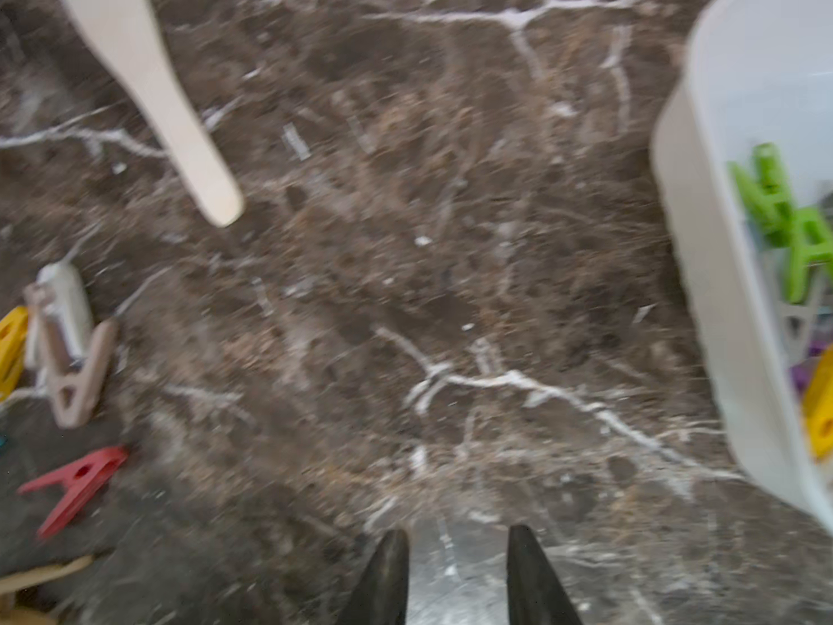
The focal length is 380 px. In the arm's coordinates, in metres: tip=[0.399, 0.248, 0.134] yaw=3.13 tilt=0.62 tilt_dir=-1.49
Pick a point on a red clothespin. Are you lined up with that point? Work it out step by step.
Red clothespin: pixel (83, 477)
Spot straight below the gripper: (471, 466)
Error right in the image ≈ -0.219 m
Error up in the image ≈ -0.007 m
Image right, in the arm's axes = (cos(yaw), sin(yaw)) = (cos(3.13), sin(3.13)) = (-1.000, 0.012)
Image up, in the arm's axes = (-sin(yaw), cos(yaw)) = (-0.012, -1.000)
Move = error right * image right + error up * image up = -0.219 * (-1.000, 0.012) + (-0.007) * (-0.012, -1.000) = (0.219, 0.004) m
Target = tip + move = (0.399, 0.248) + (0.219, 0.004) = (0.618, 0.252) m
Distance to move = sqrt(0.219^2 + 0.004^2) = 0.219 m
Lined up (within 0.02 m)? 0.219 >= 0.02, so no
